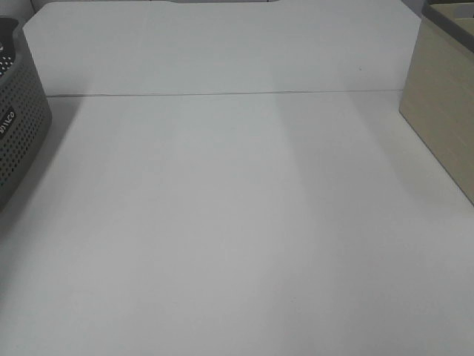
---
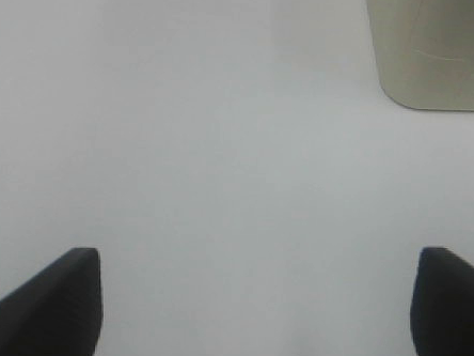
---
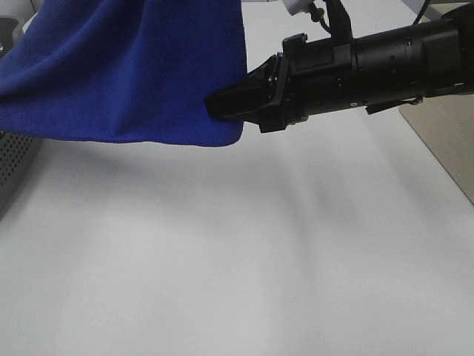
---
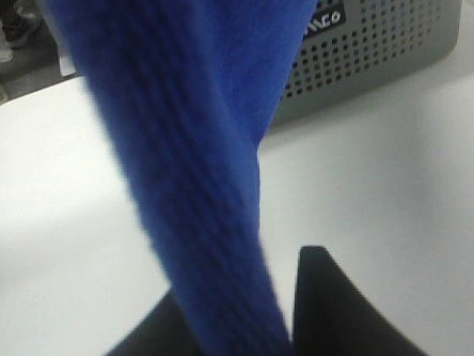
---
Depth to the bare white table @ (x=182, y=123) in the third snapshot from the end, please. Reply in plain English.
It's 41.5 centimetres away.
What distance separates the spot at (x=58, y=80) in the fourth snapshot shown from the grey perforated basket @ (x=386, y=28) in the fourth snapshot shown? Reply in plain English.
186.4 centimetres
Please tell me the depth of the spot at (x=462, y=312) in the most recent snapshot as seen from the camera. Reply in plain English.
Looks like 34.9 centimetres.
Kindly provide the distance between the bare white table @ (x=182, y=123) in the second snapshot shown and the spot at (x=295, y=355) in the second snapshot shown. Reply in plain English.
My estimate is 18.9 centimetres.
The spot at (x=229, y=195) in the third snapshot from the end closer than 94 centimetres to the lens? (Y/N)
Y
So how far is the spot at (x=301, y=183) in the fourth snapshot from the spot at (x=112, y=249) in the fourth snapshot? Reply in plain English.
About 17.1 centimetres apart.
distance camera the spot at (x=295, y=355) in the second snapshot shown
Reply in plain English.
Estimated at 32.8 centimetres.
